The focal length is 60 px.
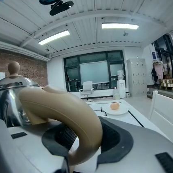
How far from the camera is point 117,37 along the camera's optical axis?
227.2 centimetres

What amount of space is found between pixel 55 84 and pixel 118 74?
3510 mm

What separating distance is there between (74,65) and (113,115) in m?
3.738

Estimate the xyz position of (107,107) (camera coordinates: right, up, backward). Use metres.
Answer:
(0.128, -0.134, -0.362)

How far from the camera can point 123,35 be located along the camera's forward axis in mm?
1602

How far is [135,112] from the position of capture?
0.254 meters

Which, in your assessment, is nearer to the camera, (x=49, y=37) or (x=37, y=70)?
(x=49, y=37)

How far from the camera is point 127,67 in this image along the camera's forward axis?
2670 mm

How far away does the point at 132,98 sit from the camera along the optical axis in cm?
229.0

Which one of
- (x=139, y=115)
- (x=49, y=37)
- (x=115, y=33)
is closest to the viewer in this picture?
(x=139, y=115)

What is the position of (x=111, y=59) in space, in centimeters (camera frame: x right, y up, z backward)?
(140.8, 155.7, -321.9)

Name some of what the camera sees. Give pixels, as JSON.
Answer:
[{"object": "curved handle", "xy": [63, 114]}]

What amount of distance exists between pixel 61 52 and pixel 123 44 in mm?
3498

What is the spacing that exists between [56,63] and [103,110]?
3.944 metres

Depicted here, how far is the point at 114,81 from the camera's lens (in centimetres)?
327.4

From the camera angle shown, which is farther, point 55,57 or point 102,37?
point 55,57

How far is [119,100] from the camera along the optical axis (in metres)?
0.487

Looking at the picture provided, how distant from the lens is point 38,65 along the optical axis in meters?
2.887
